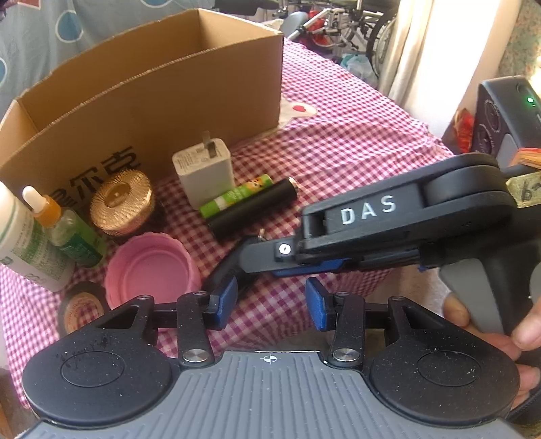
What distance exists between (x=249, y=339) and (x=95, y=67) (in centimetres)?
37.9

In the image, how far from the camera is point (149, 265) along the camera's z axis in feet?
0.570

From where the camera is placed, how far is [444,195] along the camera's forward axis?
65mm

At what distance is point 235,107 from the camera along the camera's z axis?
0.209 meters

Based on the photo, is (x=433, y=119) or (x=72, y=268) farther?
(x=433, y=119)

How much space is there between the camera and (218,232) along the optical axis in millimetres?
178

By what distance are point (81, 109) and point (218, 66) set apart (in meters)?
0.107

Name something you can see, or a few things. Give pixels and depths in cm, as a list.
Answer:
- white wall charger (205, 172): 17.5 cm
- open brown cardboard box (142, 88): 14.4 cm

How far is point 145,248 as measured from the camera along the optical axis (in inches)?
6.75

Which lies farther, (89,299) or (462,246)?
(89,299)

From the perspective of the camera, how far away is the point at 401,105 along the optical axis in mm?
1013

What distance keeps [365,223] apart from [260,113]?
7.47 inches

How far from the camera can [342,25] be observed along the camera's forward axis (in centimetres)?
85.0

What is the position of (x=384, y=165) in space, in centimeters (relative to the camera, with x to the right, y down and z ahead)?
(11.4, -5.8, 23.3)

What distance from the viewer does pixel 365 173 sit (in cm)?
22.8

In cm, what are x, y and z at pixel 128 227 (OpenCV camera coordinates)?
(-9.8, 0.3, 15.6)

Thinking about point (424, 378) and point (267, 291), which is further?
point (267, 291)

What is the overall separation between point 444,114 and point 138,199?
1.178 m
